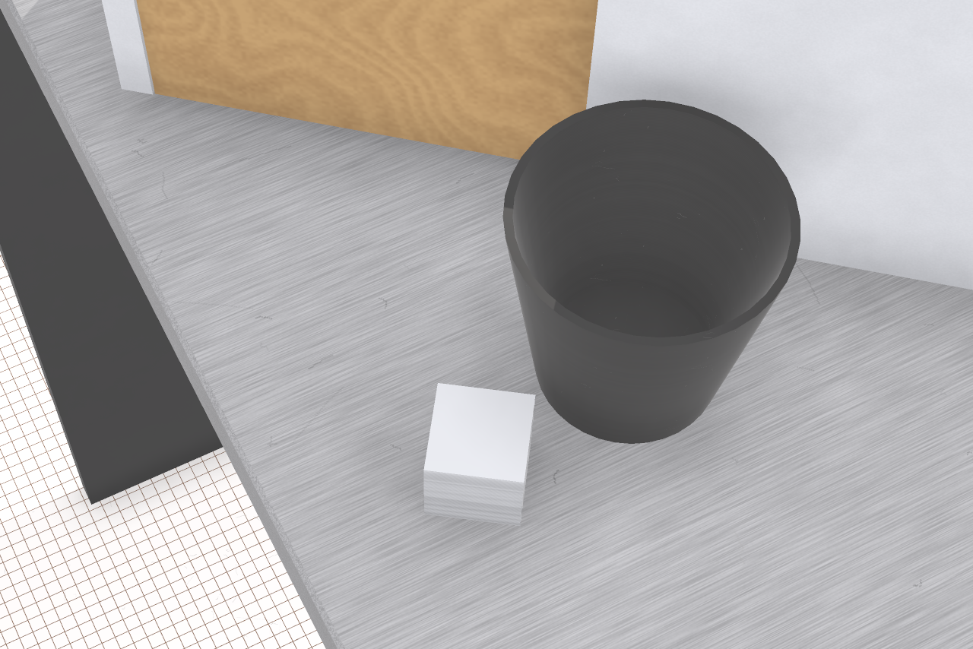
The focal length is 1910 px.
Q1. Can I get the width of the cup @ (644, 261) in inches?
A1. 3.5

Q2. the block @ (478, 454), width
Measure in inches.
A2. 1.3

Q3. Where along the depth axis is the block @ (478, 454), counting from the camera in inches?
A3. 23.8

